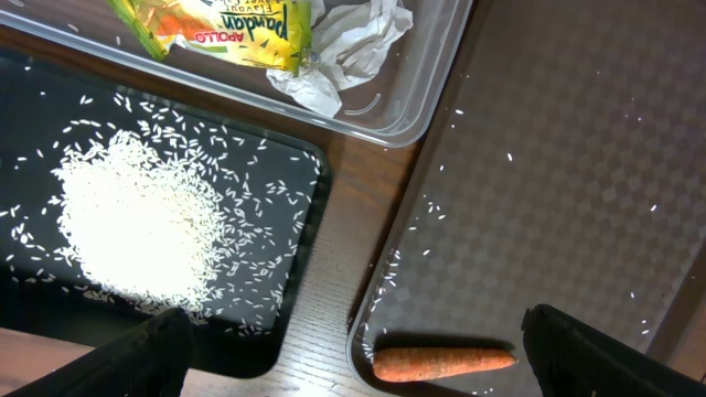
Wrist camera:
(1) Are my fingertips within 58 centimetres of the carrot @ (410, 364)?
Solution: yes
(2) 11 centimetres forward along the gripper axis — would that still leave it short of the black tray @ (42, 88)?
Solution: yes
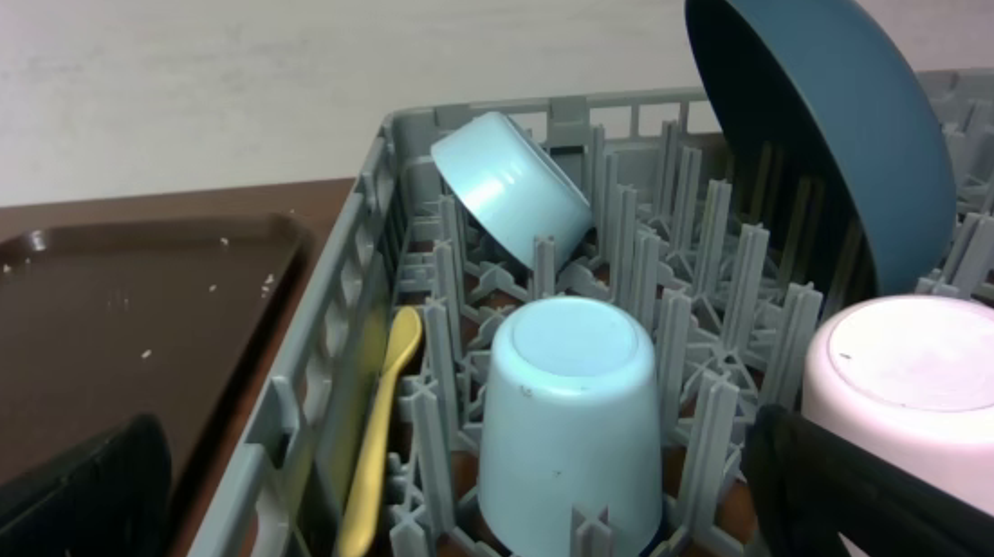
(3) Are my fingertips within 80 centimetres of the brown serving tray @ (92, 327)?
Solution: yes
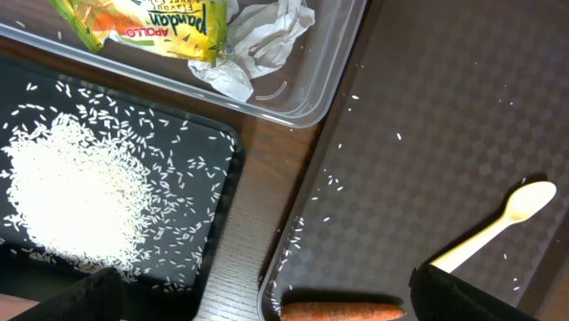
(4) Are my fingertips within 10 centimetres of the orange carrot @ (313, 316)?
Solution: no
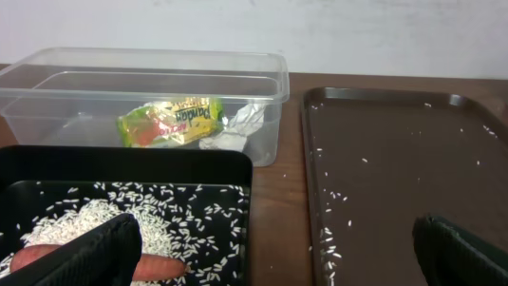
(5) Are my fingertips within 30 centimetres of the carrot @ (157, 267)?
Solution: yes
